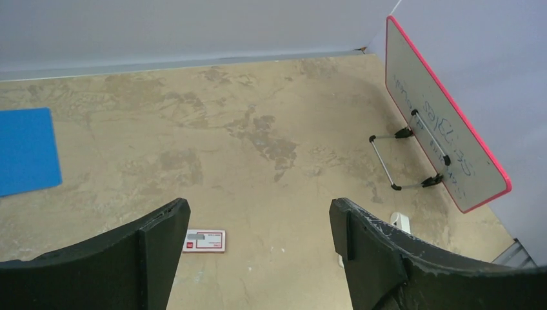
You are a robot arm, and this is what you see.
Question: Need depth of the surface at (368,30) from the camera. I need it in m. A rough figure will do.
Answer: 0.91 m.

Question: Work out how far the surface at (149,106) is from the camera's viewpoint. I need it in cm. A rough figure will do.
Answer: 57 cm.

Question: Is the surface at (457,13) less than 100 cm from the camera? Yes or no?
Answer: Yes.

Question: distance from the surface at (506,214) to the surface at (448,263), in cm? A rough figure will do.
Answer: 89 cm.

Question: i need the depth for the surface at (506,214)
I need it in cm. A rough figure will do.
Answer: 74 cm.

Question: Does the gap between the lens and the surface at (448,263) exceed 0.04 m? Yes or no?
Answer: Yes.

